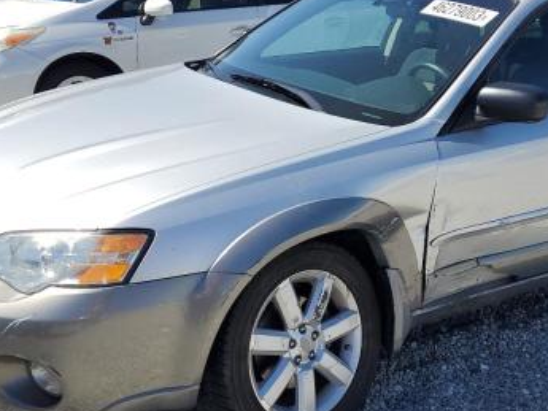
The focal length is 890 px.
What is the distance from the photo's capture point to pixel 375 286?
10.6ft

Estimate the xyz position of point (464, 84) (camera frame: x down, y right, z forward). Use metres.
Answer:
(-0.46, 0.73, 3.39)

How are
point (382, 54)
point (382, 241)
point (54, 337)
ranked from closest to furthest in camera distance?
point (54, 337) → point (382, 241) → point (382, 54)

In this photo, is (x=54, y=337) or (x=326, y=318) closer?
(x=54, y=337)

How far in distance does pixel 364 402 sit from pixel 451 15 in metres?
1.65

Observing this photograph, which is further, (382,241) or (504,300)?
(504,300)

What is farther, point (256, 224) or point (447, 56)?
point (447, 56)

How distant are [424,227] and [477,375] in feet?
2.53

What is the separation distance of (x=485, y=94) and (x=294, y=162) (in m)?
0.81

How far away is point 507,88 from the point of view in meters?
3.29

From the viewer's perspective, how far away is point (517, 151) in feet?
11.3

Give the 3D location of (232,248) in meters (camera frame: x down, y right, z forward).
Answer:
(0.13, -0.12, 2.74)

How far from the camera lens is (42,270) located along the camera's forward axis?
269cm

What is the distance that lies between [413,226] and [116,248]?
43.3 inches

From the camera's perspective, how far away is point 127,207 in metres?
2.74

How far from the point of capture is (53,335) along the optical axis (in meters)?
2.61

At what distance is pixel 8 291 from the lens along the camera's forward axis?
8.80 feet

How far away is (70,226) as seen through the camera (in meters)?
2.71

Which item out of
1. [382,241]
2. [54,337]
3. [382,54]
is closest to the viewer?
[54,337]

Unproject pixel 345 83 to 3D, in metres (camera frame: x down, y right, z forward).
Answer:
(-0.50, 0.29, 3.65)

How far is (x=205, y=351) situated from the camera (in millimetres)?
2766

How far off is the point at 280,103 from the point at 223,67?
27.6 inches

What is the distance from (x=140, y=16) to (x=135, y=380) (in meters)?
4.92
